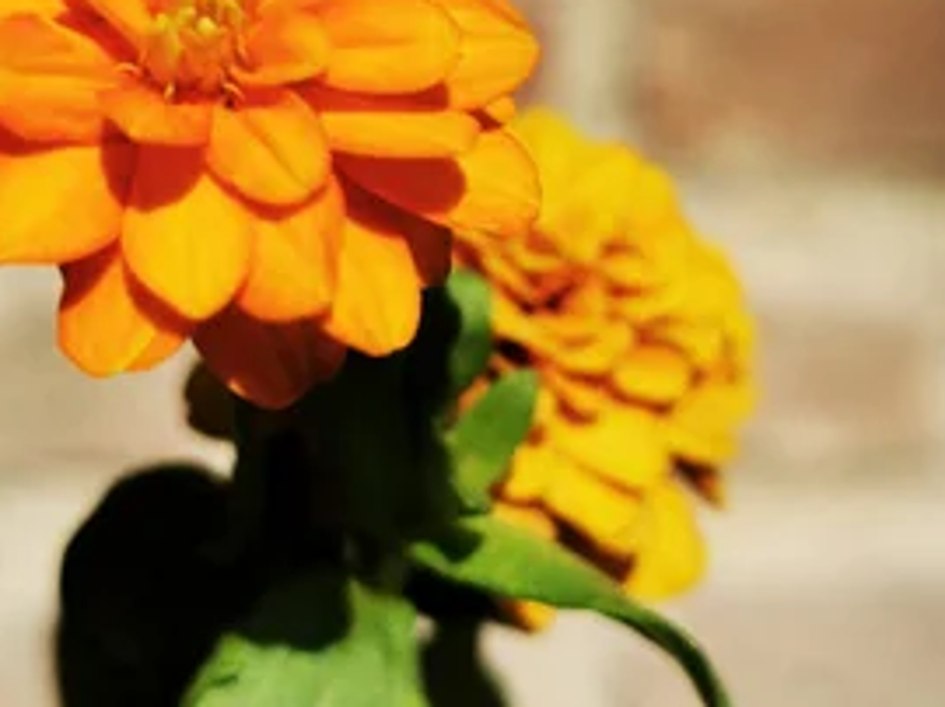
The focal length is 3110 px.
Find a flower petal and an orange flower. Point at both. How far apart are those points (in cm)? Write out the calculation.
Flower petal: at (460, 187), depth ≈ 23.8 cm
Orange flower: at (204, 82), depth ≈ 24.2 cm
Offset across the image ≈ 2.2 cm
Depth offset = 24.2 - 23.8 = 0.4 cm
Distance = √(offset across the image² + depth offset²) = √(2.2² + 0.4²) = 2.2 cm
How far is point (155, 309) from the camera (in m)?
0.233
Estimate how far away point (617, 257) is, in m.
0.282
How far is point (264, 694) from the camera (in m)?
0.259
